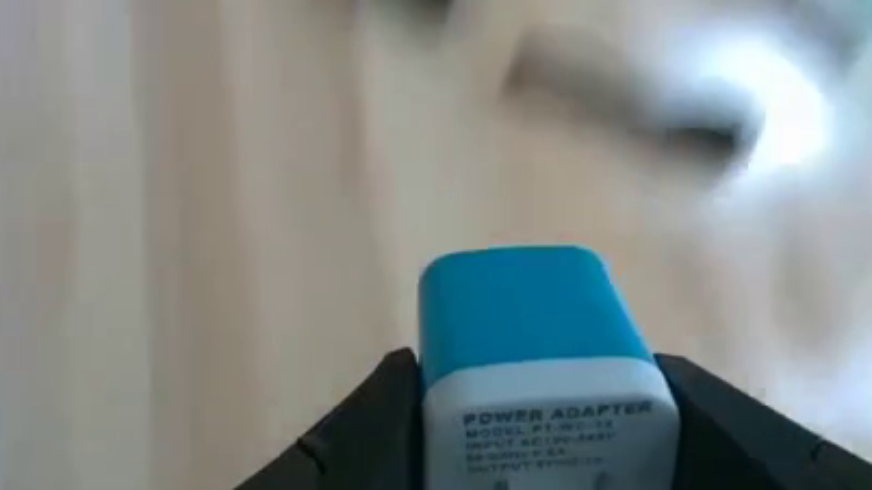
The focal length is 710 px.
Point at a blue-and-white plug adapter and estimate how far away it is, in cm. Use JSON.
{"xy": [554, 419], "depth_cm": 8.2}
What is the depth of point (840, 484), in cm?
6.6
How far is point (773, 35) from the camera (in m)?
0.35
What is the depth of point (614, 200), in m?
0.27
